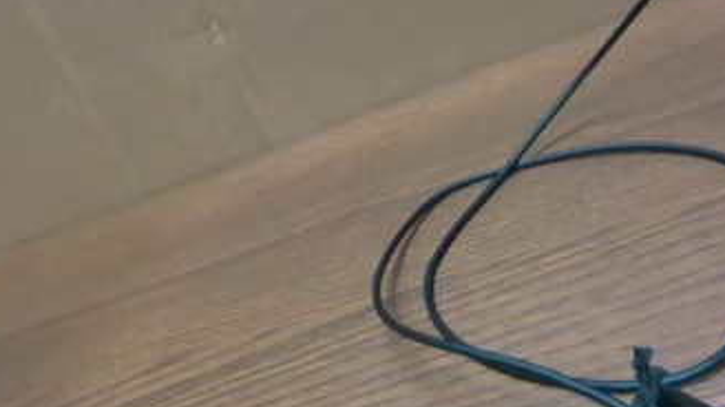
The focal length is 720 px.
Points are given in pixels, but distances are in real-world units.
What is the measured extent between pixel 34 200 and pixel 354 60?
351 mm

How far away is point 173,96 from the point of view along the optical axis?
2.072 ft

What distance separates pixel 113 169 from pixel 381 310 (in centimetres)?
37.7

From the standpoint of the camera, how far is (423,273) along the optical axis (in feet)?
1.38

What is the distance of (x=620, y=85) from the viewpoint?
1.654 ft

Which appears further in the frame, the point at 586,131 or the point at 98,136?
the point at 98,136

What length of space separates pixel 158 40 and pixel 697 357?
0.48 meters

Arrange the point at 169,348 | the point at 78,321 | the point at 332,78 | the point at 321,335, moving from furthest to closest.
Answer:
the point at 332,78, the point at 78,321, the point at 169,348, the point at 321,335

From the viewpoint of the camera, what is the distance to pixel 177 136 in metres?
0.65

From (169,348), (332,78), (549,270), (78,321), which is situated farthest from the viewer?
(332,78)

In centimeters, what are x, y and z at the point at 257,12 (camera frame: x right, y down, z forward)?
(-8.9, -16.2, 59.2)

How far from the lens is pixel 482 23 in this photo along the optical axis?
596mm

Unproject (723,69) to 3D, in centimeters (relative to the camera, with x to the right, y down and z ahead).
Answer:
(22.6, -8.5, 47.1)

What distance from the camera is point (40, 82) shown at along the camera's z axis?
62.6 cm

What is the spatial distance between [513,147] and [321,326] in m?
0.18

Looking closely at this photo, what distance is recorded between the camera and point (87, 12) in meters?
0.59

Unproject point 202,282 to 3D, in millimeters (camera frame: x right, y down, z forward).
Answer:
(-115, 56, 508)

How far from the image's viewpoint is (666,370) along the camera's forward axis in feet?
1.01

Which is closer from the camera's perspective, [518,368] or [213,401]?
[518,368]

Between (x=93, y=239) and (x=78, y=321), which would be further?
(x=93, y=239)

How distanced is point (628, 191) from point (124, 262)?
0.39 metres

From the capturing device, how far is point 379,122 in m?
0.61

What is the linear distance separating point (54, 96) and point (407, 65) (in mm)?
324
